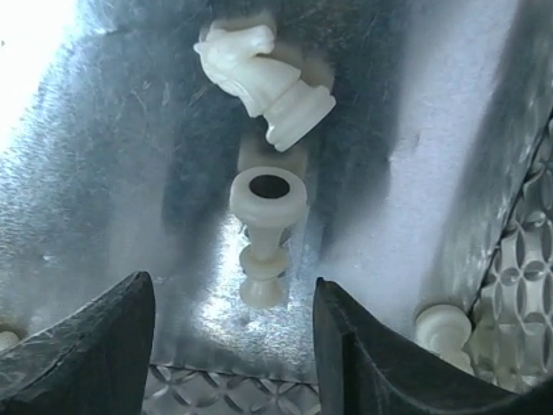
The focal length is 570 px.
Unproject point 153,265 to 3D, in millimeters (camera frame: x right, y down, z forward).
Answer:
(-37, 18, 168)

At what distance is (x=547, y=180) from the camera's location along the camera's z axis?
13.6cm

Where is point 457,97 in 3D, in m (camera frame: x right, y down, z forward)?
(0.043, -0.026, 0.137)

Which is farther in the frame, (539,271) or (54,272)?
(54,272)

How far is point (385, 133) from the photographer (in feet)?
0.469

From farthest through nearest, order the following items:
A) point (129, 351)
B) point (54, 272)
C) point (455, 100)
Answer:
point (54, 272)
point (455, 100)
point (129, 351)

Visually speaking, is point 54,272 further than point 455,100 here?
Yes

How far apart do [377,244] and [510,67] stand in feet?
0.187

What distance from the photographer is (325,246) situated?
0.161m

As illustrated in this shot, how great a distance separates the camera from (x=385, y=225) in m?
0.157

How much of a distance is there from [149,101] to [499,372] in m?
0.113

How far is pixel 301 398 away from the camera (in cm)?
18.3

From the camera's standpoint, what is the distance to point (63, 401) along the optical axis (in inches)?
3.10

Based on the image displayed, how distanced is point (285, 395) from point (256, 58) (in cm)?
11.1

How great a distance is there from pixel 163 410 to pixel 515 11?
146mm

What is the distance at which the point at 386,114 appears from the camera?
0.461 feet

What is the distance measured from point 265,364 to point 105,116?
9.6 cm

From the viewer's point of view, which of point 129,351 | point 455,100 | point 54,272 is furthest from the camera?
point 54,272

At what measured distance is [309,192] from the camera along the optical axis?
0.501ft

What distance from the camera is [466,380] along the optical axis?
0.080m

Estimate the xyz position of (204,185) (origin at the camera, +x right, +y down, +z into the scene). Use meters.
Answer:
(-0.020, -0.006, 0.153)

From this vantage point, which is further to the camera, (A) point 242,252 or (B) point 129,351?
(A) point 242,252

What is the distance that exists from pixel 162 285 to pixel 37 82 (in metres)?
0.069
